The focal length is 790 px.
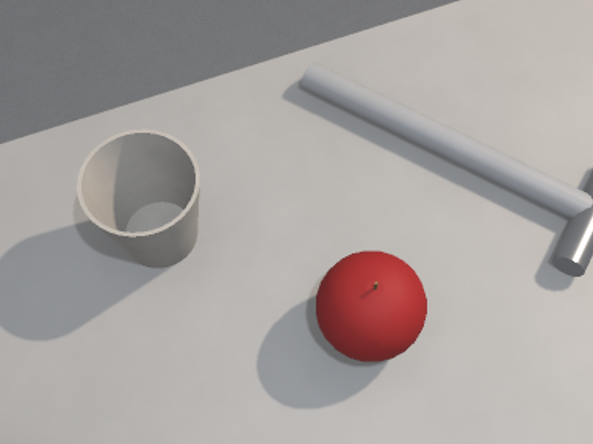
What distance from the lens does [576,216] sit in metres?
0.635

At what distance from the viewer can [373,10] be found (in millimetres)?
1905

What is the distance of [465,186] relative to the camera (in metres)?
0.670

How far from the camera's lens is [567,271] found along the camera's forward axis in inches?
24.80

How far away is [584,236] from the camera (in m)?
0.620

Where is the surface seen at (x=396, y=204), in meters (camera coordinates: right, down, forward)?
(0.085, -0.015, 0.664)

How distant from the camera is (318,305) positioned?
573mm

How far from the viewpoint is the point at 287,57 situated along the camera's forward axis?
72.9 centimetres

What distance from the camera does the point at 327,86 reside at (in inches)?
27.06

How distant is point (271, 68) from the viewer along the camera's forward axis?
2.374 ft
